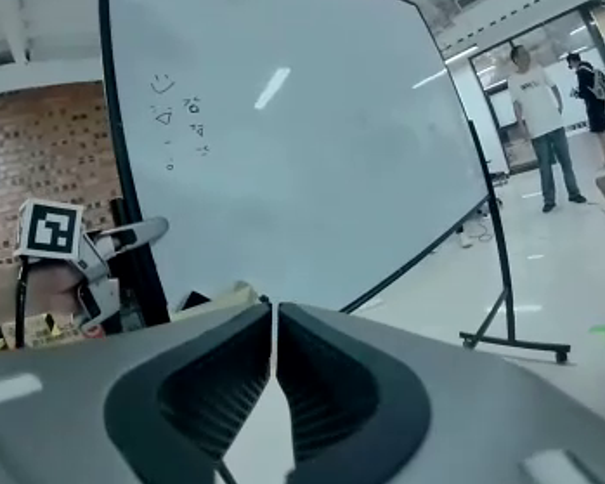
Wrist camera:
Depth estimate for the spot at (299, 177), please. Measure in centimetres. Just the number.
43.3
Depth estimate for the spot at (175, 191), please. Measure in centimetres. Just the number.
34.5
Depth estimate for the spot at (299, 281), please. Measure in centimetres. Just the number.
45.1
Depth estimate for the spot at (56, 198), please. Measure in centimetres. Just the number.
131.3
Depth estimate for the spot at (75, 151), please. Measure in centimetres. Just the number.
136.7
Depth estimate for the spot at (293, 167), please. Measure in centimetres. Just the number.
42.6
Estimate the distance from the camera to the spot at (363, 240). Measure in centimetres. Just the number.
52.1
